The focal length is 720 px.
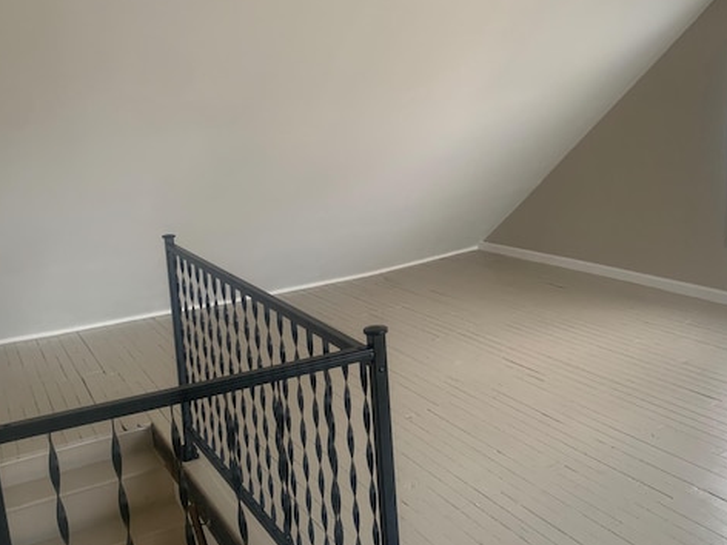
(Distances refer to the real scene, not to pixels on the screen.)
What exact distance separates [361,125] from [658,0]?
2.04 m

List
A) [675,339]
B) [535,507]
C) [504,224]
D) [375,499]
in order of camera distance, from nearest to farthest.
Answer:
[375,499] < [535,507] < [675,339] < [504,224]

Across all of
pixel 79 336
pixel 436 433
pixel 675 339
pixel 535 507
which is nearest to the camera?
pixel 535 507

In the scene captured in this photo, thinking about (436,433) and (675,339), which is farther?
(675,339)

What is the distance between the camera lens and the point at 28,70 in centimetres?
310

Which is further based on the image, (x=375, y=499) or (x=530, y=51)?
(x=530, y=51)

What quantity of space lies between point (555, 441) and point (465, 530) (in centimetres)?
79

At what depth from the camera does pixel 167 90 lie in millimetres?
3539

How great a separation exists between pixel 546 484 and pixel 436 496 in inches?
17.7

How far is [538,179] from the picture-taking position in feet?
20.7

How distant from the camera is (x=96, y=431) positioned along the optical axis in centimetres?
369

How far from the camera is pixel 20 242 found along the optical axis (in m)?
4.28

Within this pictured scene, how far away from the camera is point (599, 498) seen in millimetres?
2755

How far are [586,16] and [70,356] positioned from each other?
3916 mm

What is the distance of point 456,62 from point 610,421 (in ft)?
7.28

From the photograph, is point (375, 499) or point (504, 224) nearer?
point (375, 499)

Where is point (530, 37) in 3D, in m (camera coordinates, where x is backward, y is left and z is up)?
(-4.28, -1.01, 1.42)

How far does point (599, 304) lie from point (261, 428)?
282 cm

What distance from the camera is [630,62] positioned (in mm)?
5052

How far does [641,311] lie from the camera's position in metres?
4.94

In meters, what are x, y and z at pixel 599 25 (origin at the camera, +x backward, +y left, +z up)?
(-4.45, -1.49, 1.56)

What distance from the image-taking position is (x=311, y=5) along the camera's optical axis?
3.35 meters

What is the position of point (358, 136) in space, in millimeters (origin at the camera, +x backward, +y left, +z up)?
(-4563, 32, 867)
